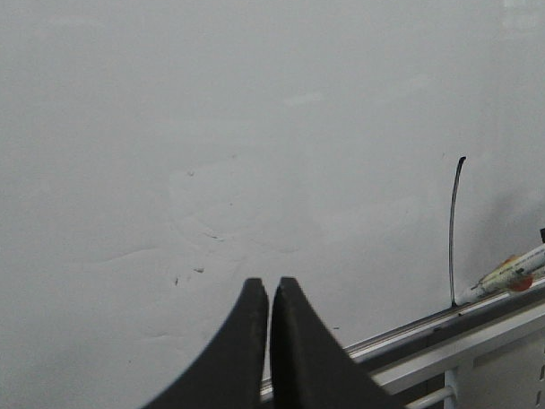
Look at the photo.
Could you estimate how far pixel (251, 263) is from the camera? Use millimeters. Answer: 342 millimeters
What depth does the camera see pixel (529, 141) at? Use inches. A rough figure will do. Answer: 16 inches
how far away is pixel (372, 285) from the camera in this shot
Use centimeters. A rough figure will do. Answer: 40 centimeters
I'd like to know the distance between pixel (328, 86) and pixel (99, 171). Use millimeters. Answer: 167 millimeters
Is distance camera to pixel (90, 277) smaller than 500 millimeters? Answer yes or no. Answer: yes
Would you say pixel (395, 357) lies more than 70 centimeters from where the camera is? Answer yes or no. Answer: no
